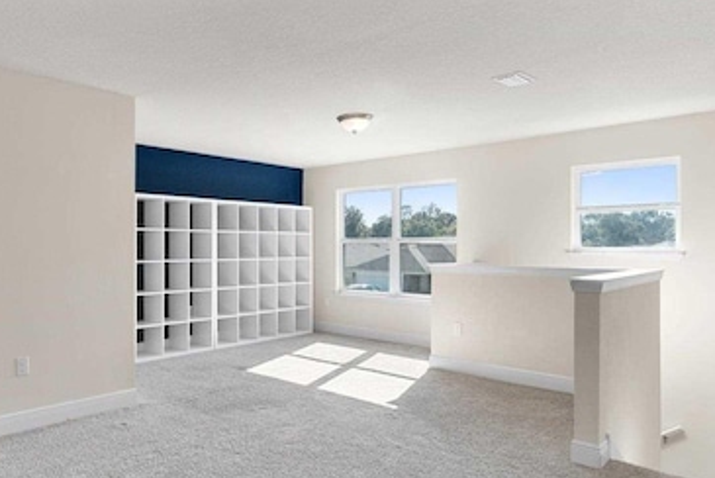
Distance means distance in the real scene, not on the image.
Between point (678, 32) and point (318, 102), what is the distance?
2275 mm

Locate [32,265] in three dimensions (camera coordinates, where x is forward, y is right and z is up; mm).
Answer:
(3385, -2115, -173)

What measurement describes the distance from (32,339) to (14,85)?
1649mm

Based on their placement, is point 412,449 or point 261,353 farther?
point 261,353

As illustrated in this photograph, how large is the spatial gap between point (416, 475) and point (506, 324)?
8.53ft

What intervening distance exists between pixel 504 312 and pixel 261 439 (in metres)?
2.80

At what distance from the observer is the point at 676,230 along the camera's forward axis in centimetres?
549

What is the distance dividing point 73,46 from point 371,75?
1.88 m

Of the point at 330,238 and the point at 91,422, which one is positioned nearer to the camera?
the point at 91,422

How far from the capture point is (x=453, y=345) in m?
5.72

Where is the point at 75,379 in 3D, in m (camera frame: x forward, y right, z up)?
(3.63, -1.94, -0.97)

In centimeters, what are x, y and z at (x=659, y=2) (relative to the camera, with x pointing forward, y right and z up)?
(295, 135, 109)

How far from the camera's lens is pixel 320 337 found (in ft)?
24.2

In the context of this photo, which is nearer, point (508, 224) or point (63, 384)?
point (63, 384)

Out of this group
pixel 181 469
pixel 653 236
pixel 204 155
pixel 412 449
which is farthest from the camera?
pixel 204 155

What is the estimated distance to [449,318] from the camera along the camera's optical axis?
5.78 m

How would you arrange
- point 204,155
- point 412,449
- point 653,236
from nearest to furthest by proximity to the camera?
point 412,449
point 653,236
point 204,155

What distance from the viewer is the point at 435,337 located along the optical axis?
5848mm

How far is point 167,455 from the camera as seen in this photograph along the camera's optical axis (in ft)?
10.1

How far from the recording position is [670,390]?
213 inches

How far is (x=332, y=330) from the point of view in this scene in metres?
7.80

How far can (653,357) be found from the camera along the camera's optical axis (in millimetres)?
4476

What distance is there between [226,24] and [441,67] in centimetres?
150
